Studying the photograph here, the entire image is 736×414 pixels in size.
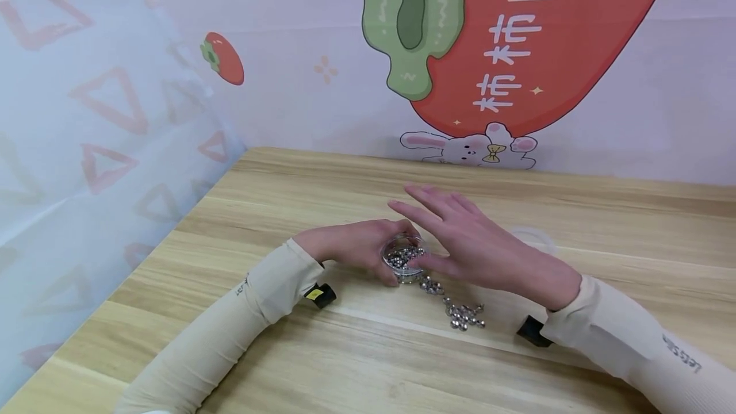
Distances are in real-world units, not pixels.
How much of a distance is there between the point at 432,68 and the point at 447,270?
1.048 ft

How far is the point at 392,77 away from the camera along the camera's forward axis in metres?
0.421

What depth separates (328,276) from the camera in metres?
0.391

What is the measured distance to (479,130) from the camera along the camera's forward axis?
454 mm

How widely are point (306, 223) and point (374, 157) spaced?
213 mm

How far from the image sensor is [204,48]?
45.9 centimetres

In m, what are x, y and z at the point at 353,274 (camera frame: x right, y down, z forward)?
(-0.031, 0.109, 0.394)

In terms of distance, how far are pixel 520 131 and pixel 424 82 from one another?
18.2 centimetres

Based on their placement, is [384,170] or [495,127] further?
[384,170]

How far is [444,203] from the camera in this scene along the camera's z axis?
30.3cm

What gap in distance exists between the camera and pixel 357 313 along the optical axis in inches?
13.93

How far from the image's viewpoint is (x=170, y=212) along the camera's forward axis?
1.644 ft

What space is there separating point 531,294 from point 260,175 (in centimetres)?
51.3

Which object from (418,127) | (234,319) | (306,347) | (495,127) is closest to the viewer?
(234,319)

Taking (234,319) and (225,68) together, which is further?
(225,68)

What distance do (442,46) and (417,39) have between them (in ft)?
0.118

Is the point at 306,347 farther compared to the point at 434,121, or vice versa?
the point at 434,121

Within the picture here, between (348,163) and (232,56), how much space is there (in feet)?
0.921

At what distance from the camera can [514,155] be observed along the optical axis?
19.07 inches

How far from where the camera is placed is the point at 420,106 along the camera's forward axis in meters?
0.448

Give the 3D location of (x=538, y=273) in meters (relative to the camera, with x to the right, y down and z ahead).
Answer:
(0.148, 0.067, 0.246)

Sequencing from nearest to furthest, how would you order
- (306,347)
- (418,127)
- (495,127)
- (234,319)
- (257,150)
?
(234,319) < (306,347) < (495,127) < (418,127) < (257,150)

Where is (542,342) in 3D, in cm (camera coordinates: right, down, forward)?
(16.8, 15.2, 27.2)
